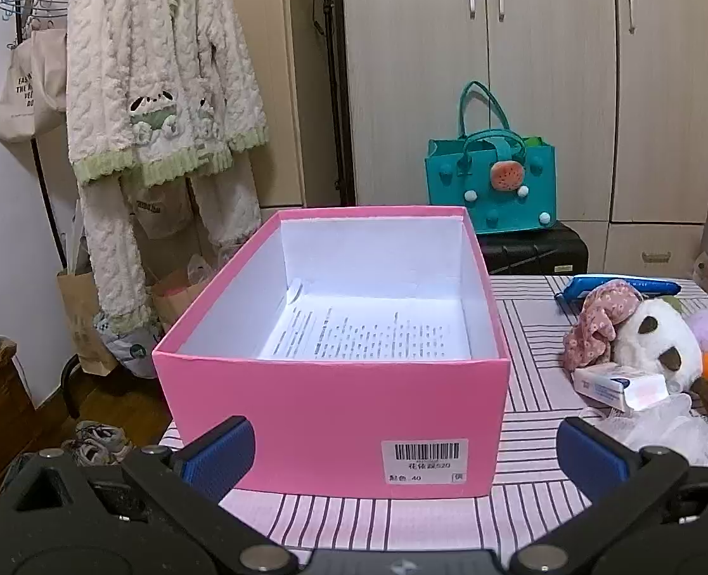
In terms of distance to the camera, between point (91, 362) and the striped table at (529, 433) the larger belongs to point (91, 362).
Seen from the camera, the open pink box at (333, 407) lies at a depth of 25.3 cm.
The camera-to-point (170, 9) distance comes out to 88.9 cm.
